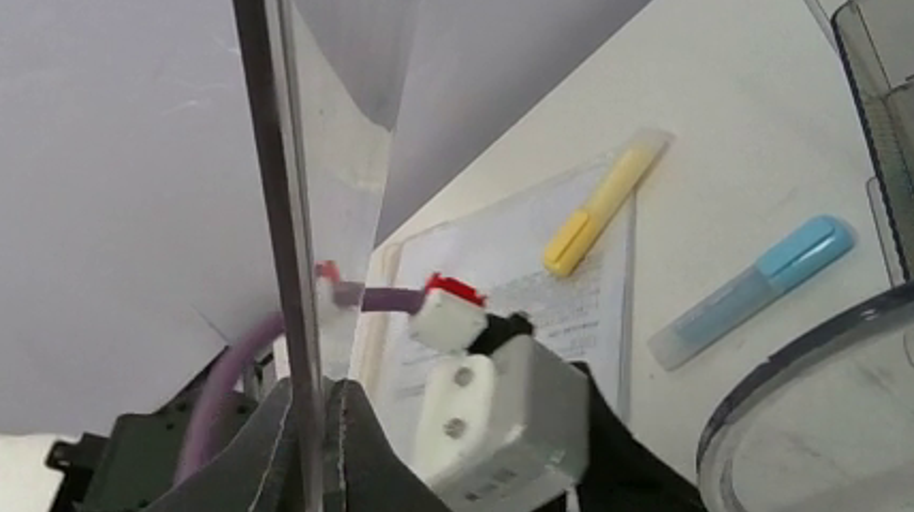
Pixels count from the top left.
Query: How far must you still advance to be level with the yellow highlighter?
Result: Approximately 30.9 centimetres
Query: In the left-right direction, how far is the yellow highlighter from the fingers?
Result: Right by 14.9 centimetres
